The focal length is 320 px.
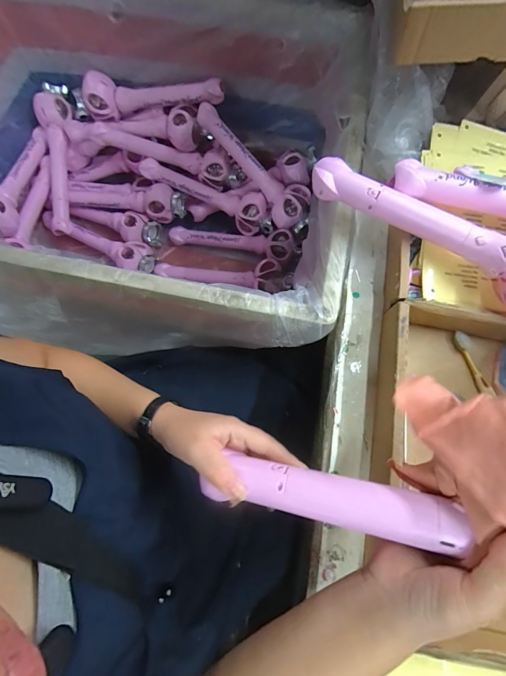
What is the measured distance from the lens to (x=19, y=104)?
2.412 feet

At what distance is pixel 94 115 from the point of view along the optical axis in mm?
756

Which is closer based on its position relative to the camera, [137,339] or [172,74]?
[137,339]

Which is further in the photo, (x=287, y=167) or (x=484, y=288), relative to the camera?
(x=287, y=167)

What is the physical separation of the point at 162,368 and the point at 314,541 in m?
0.315

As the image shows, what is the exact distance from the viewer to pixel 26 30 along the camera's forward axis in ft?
2.160

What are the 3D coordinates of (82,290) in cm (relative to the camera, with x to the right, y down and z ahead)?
(-25.7, -7.2, 48.3)

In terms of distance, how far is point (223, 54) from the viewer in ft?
2.109

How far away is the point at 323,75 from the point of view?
63.4 centimetres

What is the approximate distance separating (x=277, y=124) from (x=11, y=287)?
2.249 feet

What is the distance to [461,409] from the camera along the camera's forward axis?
23.0cm

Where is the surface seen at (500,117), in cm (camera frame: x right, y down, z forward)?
(34.9, -31.1, 45.5)

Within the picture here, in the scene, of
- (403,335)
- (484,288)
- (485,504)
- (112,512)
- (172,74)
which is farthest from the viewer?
(172,74)

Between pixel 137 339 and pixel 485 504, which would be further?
pixel 137 339

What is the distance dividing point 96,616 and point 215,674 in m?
0.145

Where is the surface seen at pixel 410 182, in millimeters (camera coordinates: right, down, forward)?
(196, -194, 402)

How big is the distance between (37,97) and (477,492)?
102.1cm

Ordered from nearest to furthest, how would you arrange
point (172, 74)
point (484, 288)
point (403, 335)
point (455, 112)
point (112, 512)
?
1. point (112, 512)
2. point (403, 335)
3. point (484, 288)
4. point (455, 112)
5. point (172, 74)

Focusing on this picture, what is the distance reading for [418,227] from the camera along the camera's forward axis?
0.400 meters

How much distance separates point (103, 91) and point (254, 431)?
0.814 m

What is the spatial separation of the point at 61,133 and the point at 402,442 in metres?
0.967

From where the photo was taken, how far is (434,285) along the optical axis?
1.380ft

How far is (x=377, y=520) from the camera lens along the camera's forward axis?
242 millimetres
